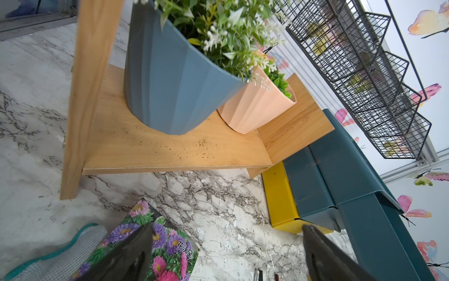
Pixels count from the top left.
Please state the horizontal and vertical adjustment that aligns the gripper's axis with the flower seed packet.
67 millimetres to the left, then 124 millimetres down
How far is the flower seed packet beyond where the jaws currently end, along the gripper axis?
62 millimetres
